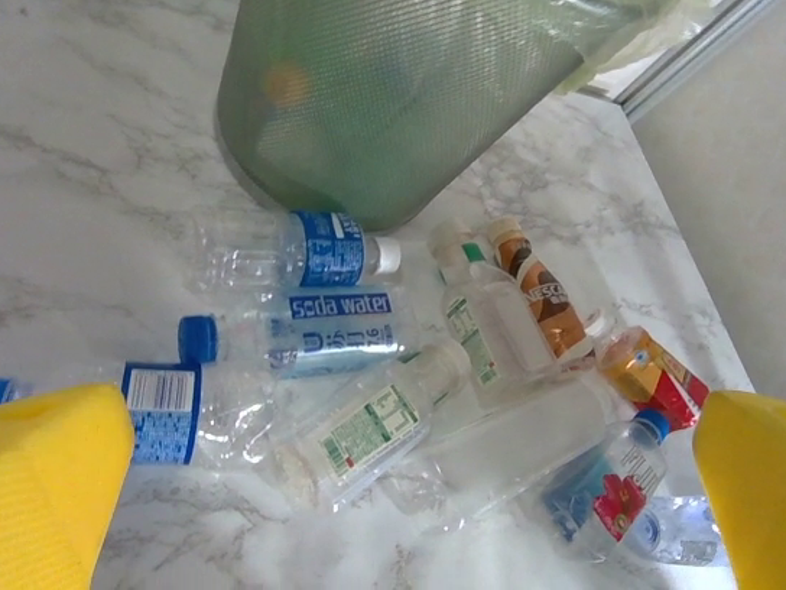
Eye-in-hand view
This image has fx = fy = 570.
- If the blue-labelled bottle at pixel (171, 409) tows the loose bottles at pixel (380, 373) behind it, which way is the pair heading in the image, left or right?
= left
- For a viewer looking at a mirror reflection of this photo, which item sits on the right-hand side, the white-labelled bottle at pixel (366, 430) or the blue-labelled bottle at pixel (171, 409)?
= the blue-labelled bottle
